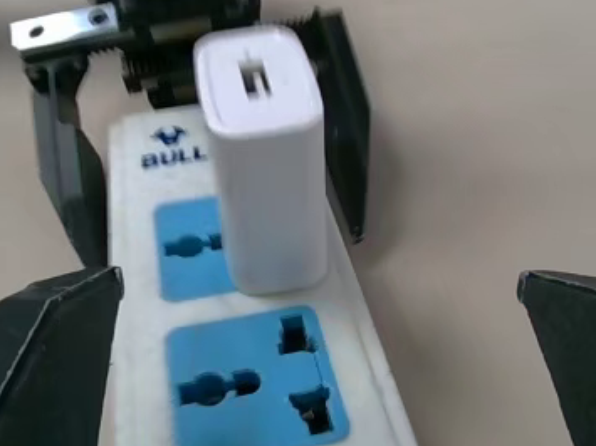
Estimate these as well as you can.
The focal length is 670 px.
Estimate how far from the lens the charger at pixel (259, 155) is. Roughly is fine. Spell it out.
Five inches.
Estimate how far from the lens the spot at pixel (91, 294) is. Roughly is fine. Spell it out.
Four inches.
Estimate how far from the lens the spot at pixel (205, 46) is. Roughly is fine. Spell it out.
Six inches.
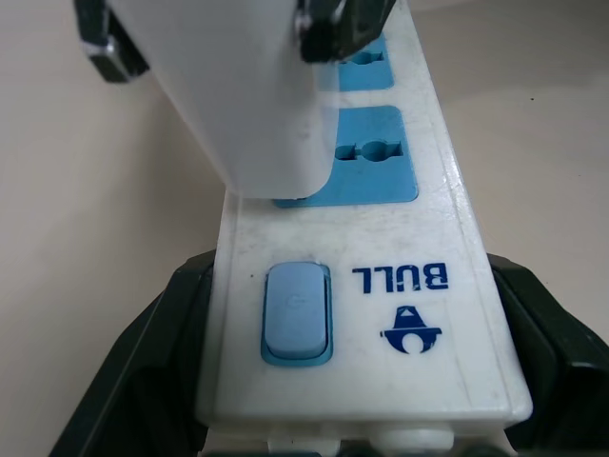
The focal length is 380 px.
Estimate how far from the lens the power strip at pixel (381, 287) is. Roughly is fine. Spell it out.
Three inches.
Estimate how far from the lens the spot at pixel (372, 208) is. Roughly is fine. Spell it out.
Three inches.
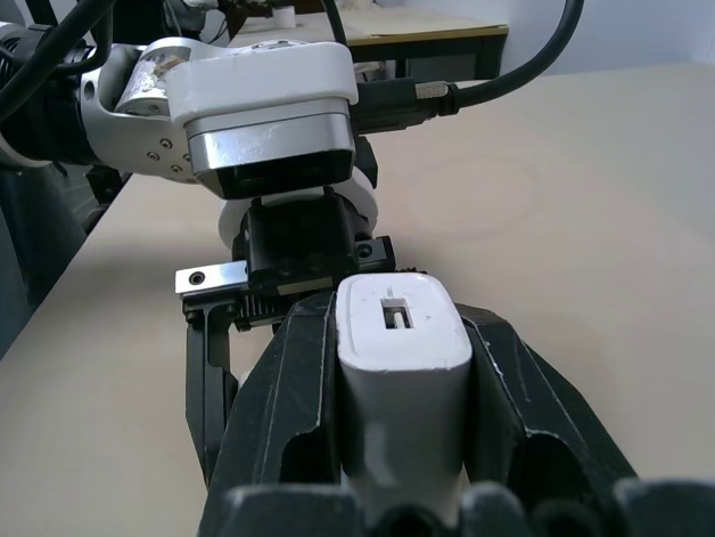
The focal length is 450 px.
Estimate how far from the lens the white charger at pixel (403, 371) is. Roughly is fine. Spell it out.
Three inches.
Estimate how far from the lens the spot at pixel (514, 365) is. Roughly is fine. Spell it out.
Three inches.
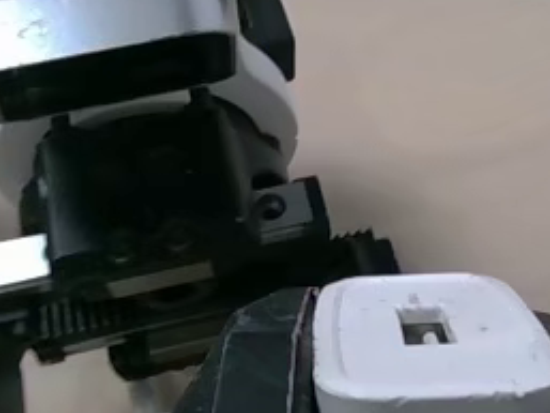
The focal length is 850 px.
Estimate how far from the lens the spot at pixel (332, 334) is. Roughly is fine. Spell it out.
Three inches.
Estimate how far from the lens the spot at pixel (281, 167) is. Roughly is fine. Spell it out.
Seven inches.
